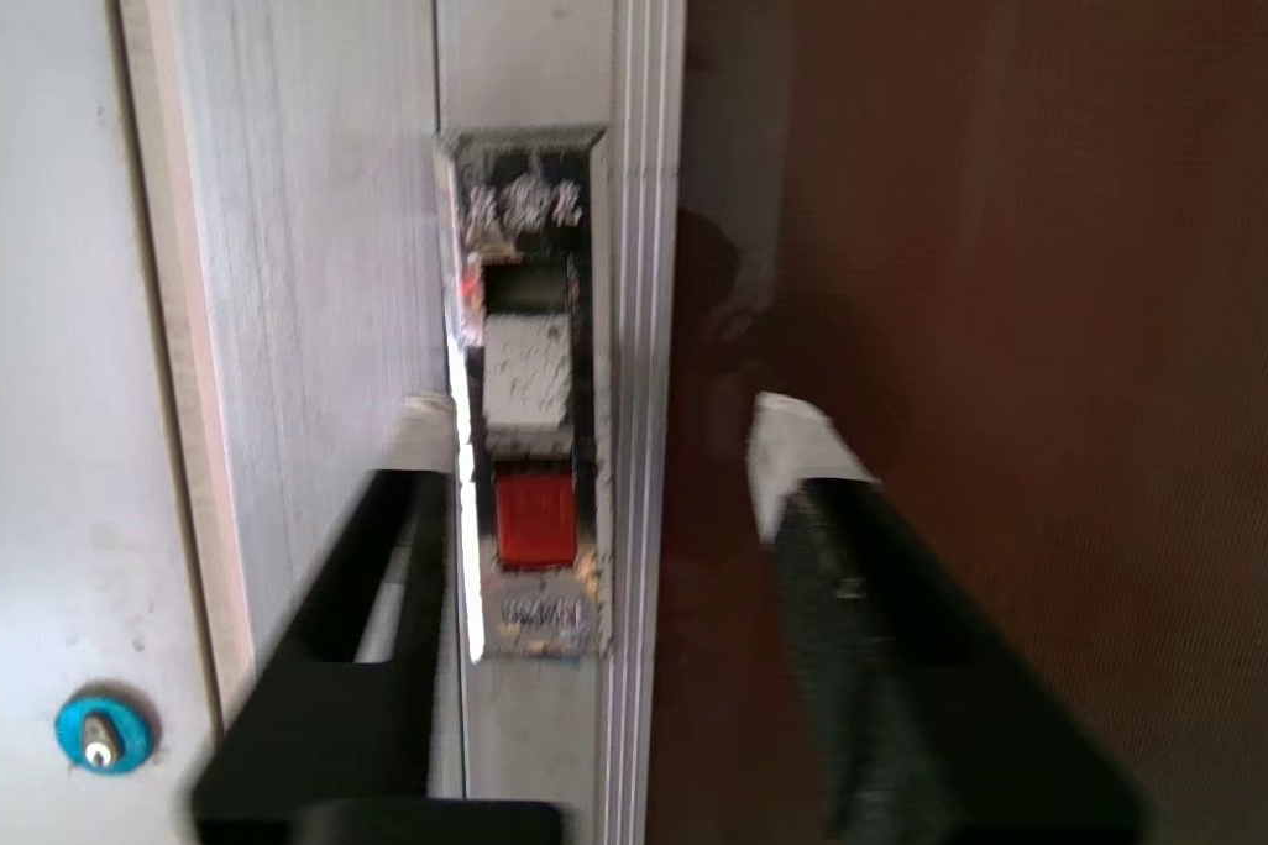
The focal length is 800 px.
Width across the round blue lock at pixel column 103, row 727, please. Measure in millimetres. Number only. 52
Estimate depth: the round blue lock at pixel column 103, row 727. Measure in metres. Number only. 0.408
